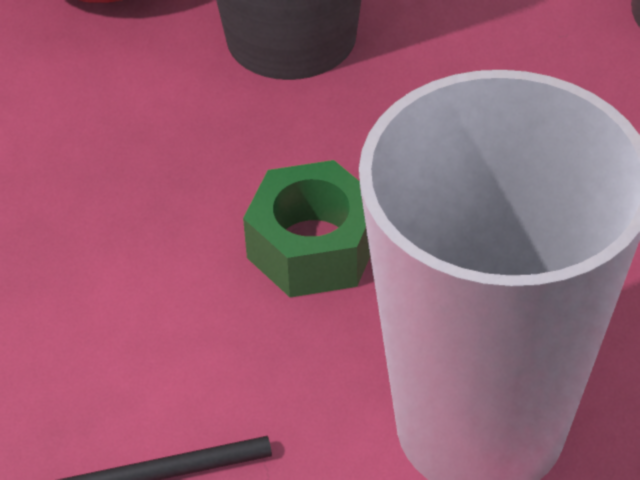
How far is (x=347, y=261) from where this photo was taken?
0.484m

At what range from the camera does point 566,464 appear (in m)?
0.450

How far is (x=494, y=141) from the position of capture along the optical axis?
1.350ft

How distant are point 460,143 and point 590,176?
0.117 feet

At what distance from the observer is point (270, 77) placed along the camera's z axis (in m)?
0.560

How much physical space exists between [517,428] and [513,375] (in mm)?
30

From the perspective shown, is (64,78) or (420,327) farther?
(64,78)

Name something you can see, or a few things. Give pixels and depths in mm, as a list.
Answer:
- cup [498,212]: 429 mm

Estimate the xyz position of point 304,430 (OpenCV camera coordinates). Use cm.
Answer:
(-0.5, 5.7, 46.0)

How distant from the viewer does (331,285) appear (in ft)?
1.614

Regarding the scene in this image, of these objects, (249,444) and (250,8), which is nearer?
(249,444)

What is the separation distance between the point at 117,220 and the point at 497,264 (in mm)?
141

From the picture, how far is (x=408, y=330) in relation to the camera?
0.388 meters

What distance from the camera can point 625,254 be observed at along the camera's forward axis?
0.362m

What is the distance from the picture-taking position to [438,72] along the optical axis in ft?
1.837

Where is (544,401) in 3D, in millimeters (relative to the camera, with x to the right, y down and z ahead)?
(59, 42, 402)

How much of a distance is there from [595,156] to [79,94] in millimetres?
227

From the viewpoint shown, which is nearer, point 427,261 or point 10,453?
point 427,261
